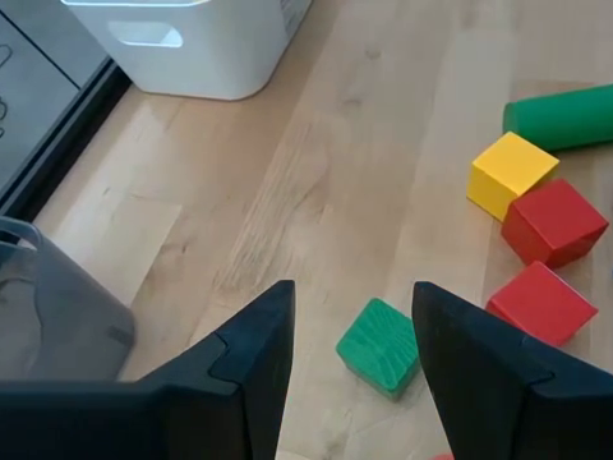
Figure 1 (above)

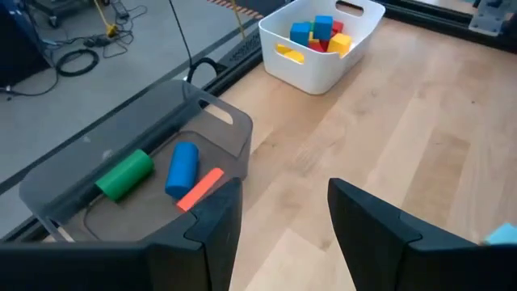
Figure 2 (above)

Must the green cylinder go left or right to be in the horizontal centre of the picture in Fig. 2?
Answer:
right
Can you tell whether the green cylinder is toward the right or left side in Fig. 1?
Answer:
right
